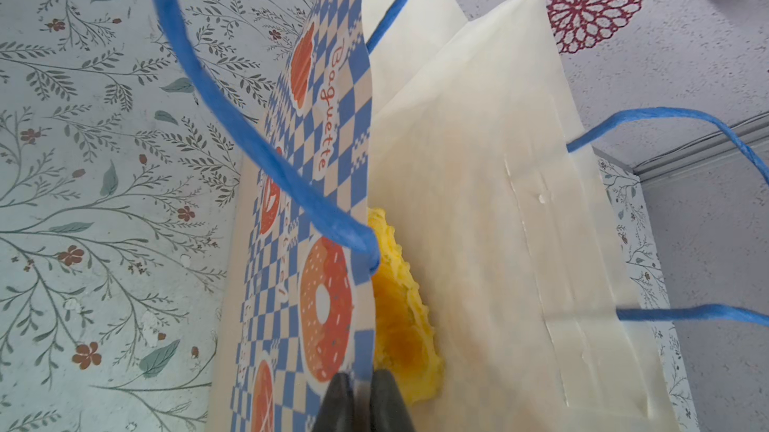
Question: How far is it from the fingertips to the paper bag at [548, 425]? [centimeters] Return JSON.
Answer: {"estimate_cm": 13}

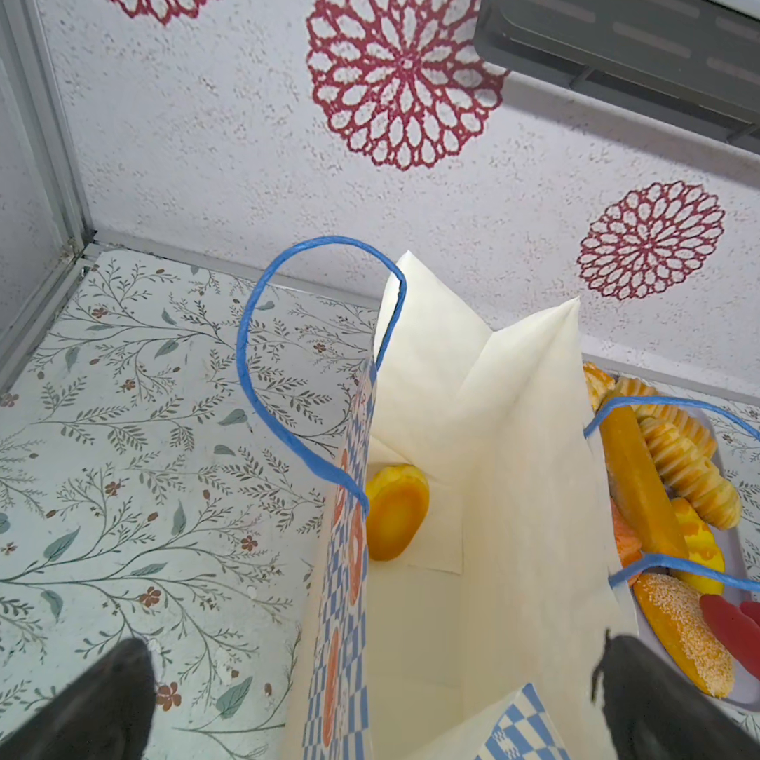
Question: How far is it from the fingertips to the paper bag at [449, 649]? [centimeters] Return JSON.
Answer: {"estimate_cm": 39}

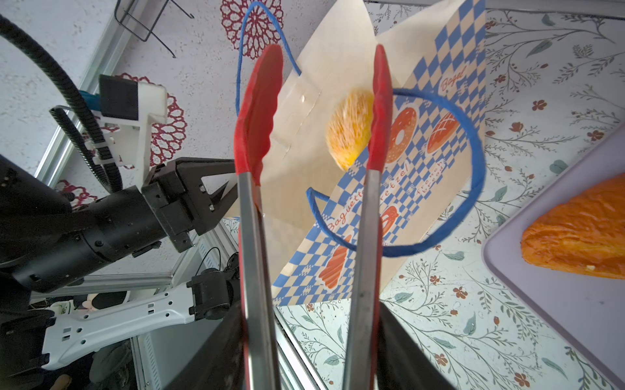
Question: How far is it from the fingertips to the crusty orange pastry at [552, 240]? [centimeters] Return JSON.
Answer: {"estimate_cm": 34}

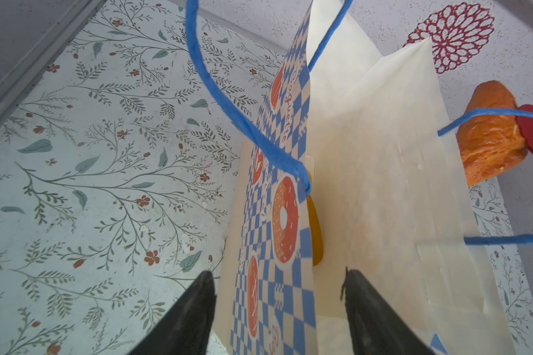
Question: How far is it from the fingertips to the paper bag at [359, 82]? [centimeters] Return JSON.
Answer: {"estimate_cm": 22}

